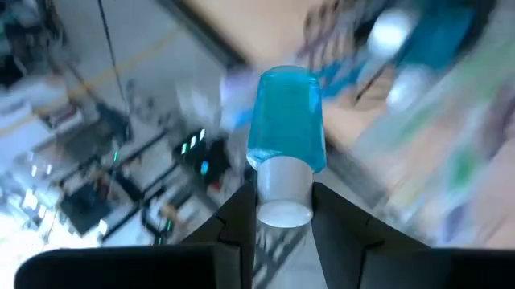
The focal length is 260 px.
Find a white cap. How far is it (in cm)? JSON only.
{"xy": [285, 173], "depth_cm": 9.6}
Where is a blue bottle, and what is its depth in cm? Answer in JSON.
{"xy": [286, 141], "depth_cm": 10.6}
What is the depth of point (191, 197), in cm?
278.1
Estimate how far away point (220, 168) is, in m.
2.440
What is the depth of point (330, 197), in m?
0.089
